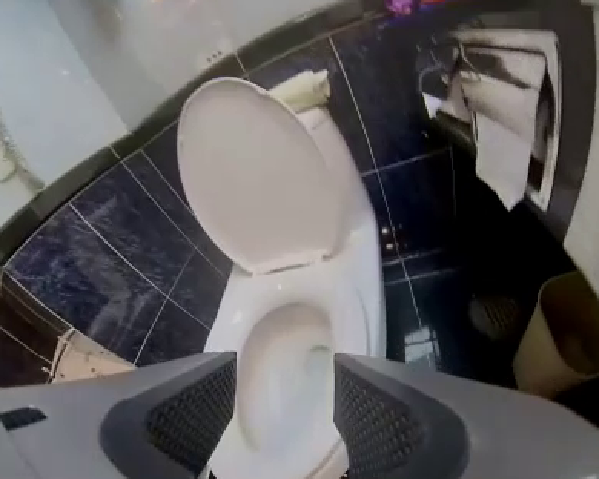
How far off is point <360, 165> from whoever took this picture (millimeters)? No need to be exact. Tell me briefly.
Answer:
Approximately 674 millimetres.
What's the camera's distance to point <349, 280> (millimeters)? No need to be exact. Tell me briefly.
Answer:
The depth is 464 millimetres.
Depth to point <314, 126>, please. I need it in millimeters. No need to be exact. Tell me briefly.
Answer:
I'd say 466 millimetres.
